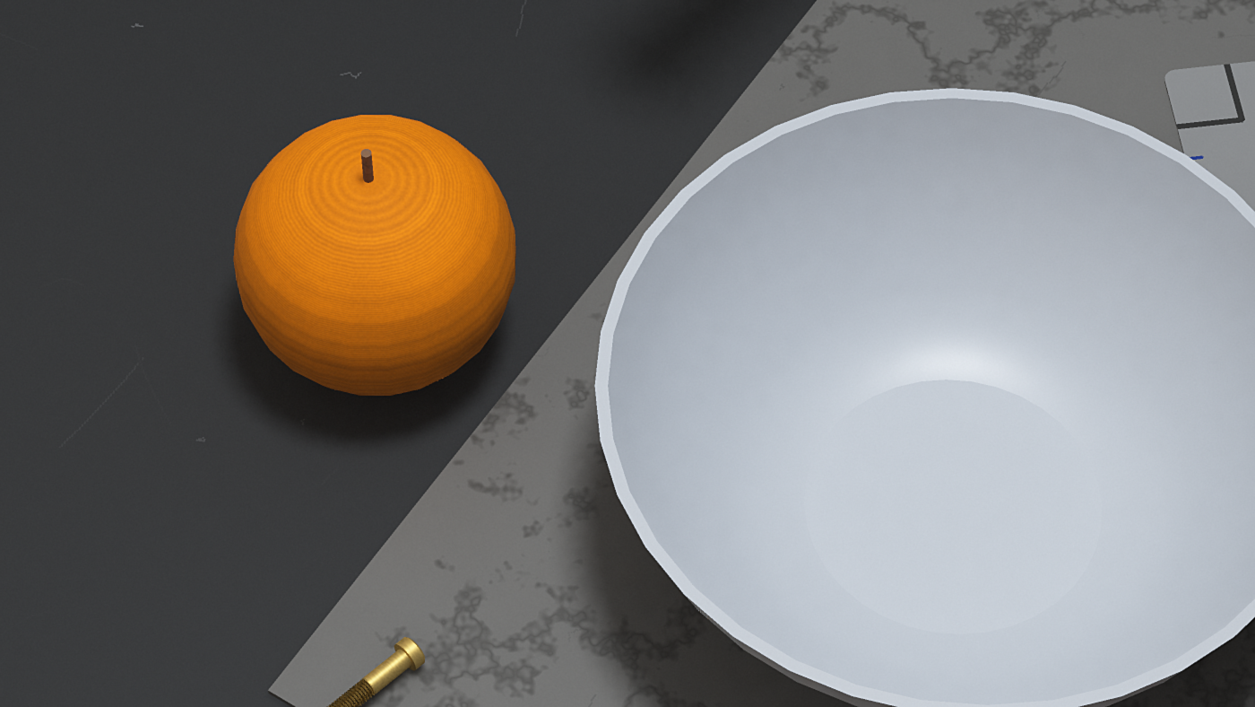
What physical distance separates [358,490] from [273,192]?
77mm

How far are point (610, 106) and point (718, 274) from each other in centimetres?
9.0

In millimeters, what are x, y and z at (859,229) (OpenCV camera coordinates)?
(57, -31, 961)

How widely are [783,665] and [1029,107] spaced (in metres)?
0.17

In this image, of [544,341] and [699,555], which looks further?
[544,341]

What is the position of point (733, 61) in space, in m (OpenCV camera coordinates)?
(0.028, -0.077, 1.026)

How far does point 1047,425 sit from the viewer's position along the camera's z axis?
3.138 ft

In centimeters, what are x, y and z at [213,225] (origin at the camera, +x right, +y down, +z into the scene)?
(-10.6, -3.3, 99.6)

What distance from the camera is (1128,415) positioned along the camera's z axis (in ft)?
3.13

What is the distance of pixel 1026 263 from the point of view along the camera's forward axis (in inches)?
37.93

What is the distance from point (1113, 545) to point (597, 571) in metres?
0.12

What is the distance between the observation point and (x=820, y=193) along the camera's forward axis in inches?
37.55

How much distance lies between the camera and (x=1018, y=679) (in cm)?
90.8

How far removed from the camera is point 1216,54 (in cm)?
102.5

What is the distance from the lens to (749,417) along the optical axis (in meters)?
0.95

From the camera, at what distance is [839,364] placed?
0.96 m

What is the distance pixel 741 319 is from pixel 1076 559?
0.10 meters

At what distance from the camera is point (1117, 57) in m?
1.02
